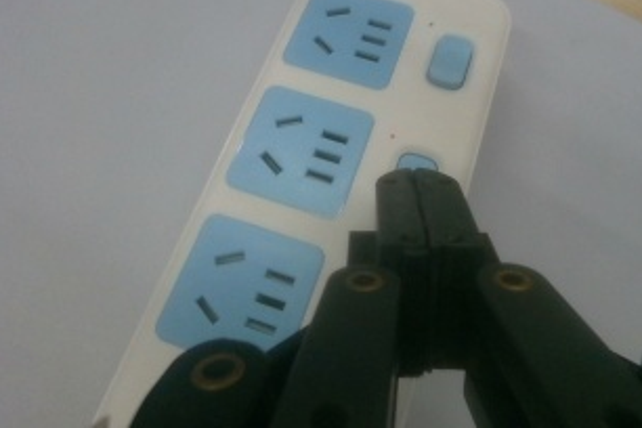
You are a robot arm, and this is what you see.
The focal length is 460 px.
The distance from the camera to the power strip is one hundred thirty-three millimetres.
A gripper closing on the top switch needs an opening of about twelve millimetres.
